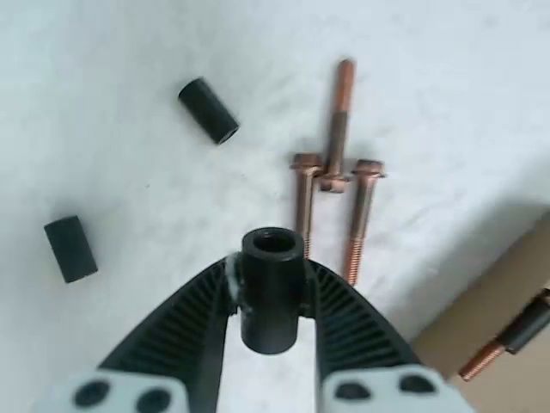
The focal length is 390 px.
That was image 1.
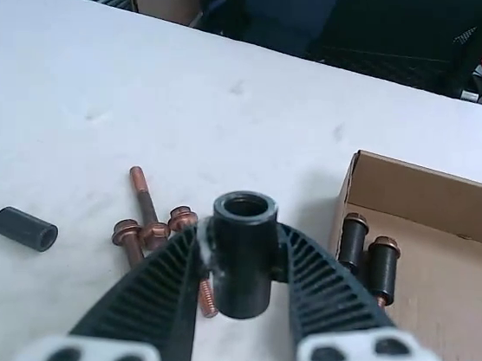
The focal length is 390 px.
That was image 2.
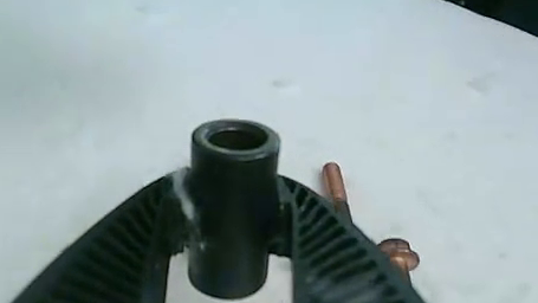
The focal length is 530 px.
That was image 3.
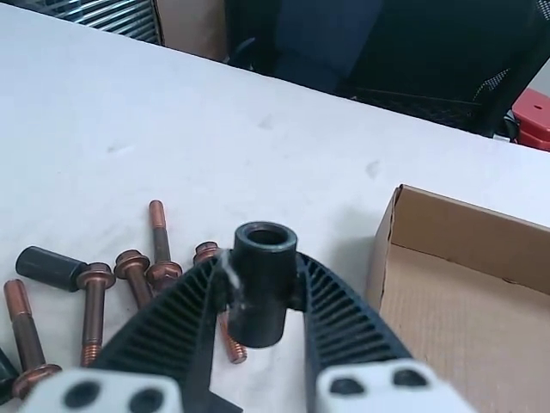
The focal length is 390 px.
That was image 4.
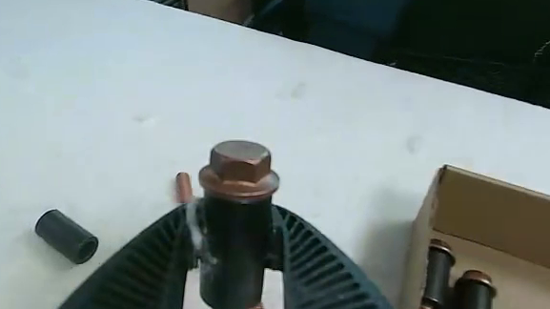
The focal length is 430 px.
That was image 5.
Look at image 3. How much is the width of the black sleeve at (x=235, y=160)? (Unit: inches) 0.9 inches
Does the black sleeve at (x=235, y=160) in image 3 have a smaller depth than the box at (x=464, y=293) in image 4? yes
